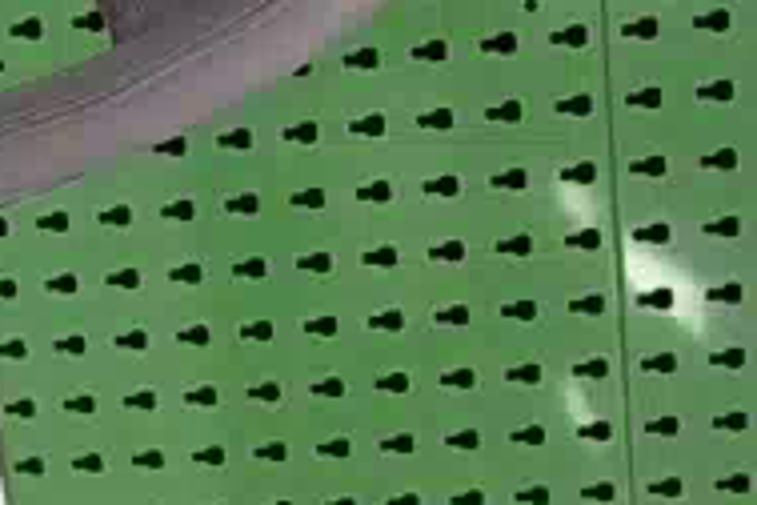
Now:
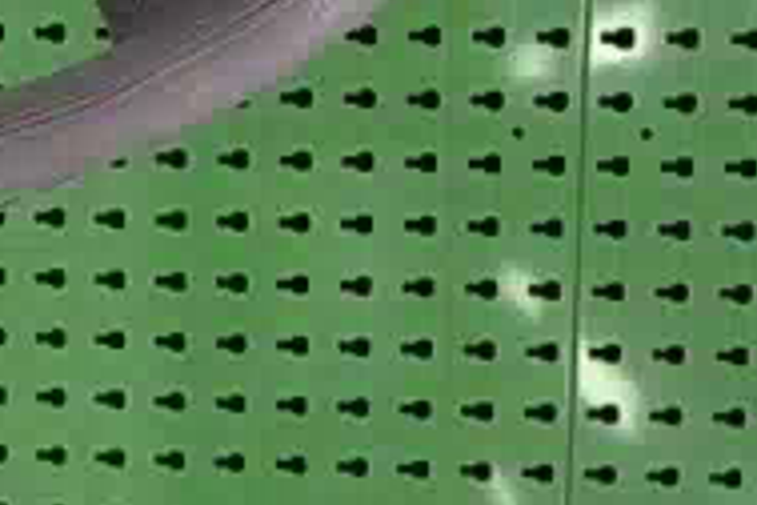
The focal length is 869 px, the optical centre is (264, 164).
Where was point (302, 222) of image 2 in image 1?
[308, 131]
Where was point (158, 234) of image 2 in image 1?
[158, 163]
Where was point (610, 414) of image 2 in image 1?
[663, 299]
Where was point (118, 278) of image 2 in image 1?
[123, 214]
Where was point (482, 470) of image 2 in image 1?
[530, 372]
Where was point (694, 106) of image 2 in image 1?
out of view
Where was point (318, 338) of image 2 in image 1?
[340, 252]
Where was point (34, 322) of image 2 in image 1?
[42, 270]
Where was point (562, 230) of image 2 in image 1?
[591, 106]
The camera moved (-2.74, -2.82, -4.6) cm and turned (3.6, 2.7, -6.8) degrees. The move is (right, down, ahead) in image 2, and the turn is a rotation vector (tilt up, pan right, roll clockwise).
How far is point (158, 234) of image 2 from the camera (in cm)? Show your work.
Same point in image 1: (158, 163)
Lens distortion: small
With the camera's turn undone = (158, 163) rotated by (-3.6, -2.7, 6.8) degrees = (114, 203)
Parallax in x = 114 − 158 = -44 px
Pixels from centre = 114 − 264 = -150 px
Depth = (focal length × move right − pixels from centre × move ahead) ÷ parallax = (869 × (-2.74) − (-150) × (-4.6)) ÷ (-44) = (-2381.06 − 690) ÷ (-44) = -3071.06 ÷ (-44) = 69.8 cm
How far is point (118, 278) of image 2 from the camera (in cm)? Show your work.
Same point in image 1: (123, 214)
Lens distortion: small
With the camera's turn undone = (123, 214) rotated by (-3.6, -2.7, 6.8) degrees = (72, 250)
Parallax in x = 72 − 118 = -46 px
Pixels from centre = 72 − 264 = -192 px
Depth = (focal length × move right − pixels from centre × move ahead) ÷ parallax = (869 × (-2.74) − (-192) × (-4.6)) ÷ (-46) = (-2381.06 − 883.2) ÷ (-46) = -3264.26 ÷ (-46) = 71.0 cm
